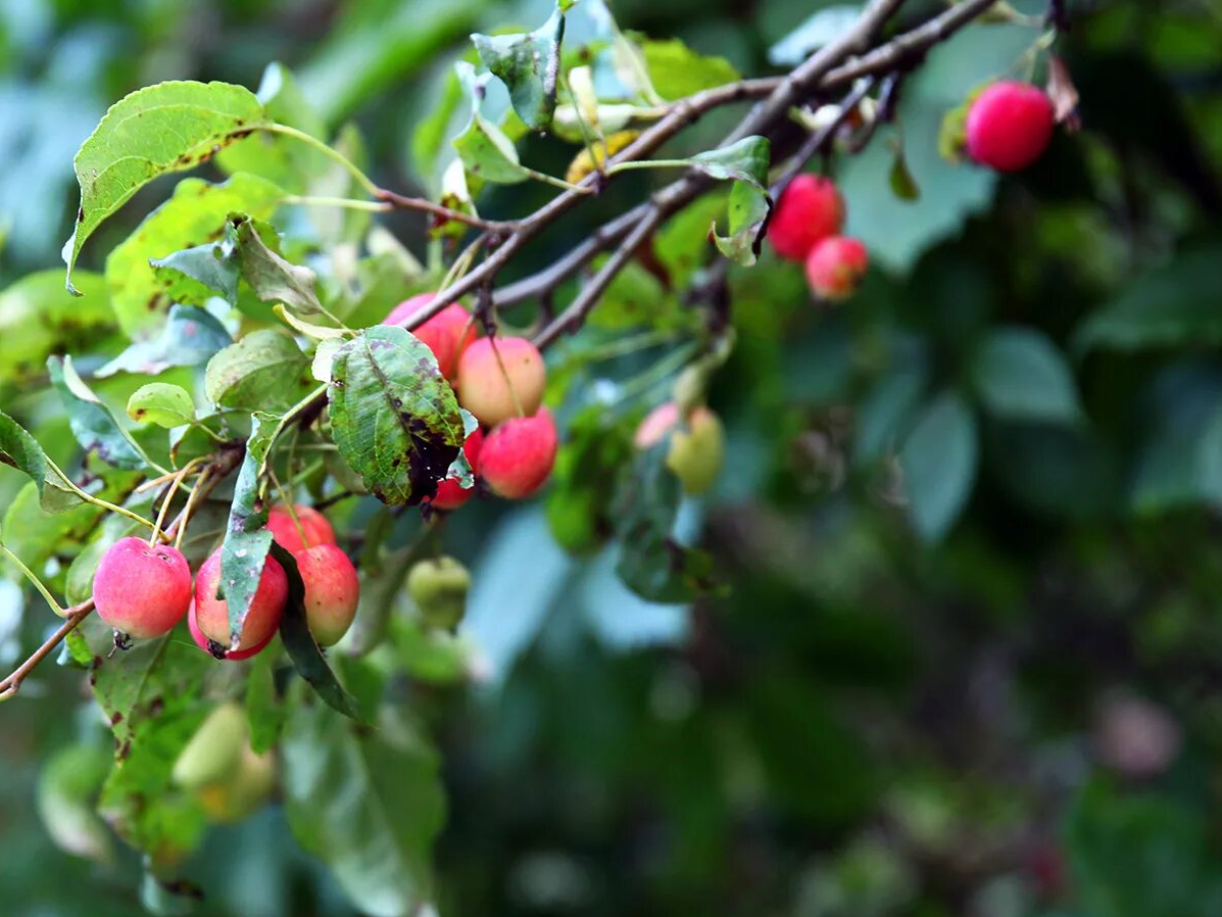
What's the end-to-end length of the green stem seen at (324,150)?
Answer: 26 millimeters
At what distance from the camera does the green stem seen at (324,150) appear?
Answer: 408 millimeters
How far away from the viewer does the yellow-green fruit seen at (224,766) sit?
Answer: 432 millimeters
